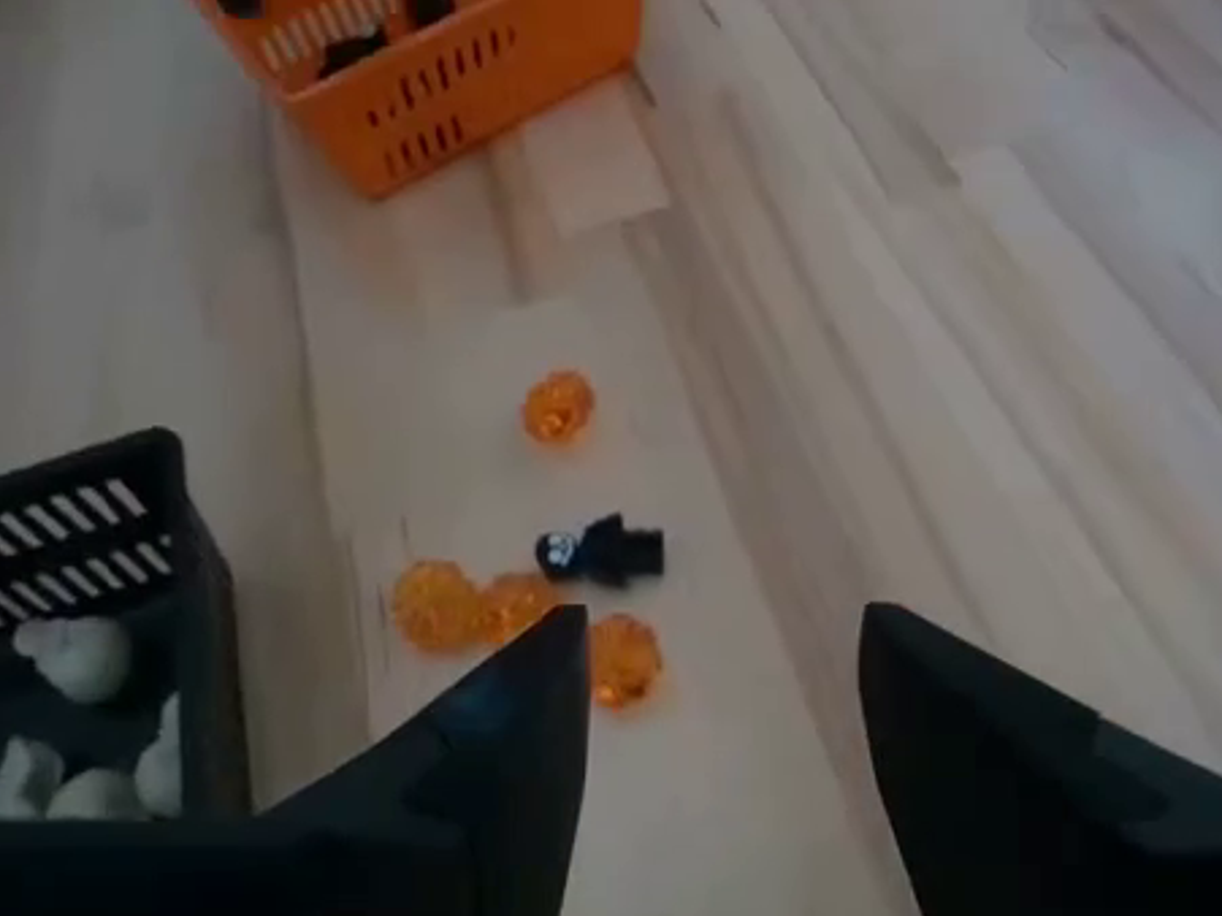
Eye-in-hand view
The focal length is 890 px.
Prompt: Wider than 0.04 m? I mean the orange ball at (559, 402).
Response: No

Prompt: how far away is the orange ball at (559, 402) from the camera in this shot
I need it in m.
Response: Approx. 0.261 m

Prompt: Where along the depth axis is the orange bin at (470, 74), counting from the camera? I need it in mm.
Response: Approx. 307 mm

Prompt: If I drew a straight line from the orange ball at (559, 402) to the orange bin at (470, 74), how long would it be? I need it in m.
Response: Approx. 0.133 m

